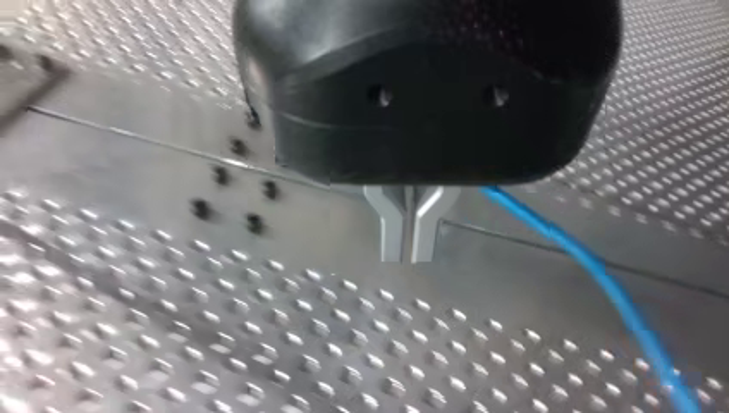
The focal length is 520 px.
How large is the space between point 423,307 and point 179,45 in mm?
285

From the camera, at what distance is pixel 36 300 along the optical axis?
9.40 inches

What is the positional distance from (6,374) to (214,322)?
84 millimetres

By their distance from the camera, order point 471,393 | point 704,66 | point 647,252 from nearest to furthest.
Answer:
point 471,393 → point 647,252 → point 704,66

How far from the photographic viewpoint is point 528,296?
0.298 meters

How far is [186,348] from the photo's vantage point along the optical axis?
23.6 centimetres

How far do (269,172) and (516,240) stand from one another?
6.36 inches

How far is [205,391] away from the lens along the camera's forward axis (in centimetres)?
22.5

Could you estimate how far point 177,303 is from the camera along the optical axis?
0.251 metres

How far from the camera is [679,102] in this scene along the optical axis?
20.19 inches

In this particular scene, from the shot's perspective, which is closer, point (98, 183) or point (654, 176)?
point (98, 183)

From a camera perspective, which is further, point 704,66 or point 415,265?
point 704,66

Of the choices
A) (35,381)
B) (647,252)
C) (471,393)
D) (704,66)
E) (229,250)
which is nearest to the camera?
(35,381)

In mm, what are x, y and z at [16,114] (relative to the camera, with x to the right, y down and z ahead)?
(-215, -63, 319)

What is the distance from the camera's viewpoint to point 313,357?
0.806 feet

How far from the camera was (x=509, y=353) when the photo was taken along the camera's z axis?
0.879ft

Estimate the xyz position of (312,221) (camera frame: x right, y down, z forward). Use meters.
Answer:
(-0.033, 0.002, 0.306)

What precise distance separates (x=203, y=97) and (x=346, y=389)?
0.770 feet

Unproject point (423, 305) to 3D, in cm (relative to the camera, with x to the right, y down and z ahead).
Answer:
(2.9, 4.7, 27.9)

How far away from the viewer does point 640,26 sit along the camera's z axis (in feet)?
2.104

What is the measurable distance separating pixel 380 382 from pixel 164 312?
10.7 cm
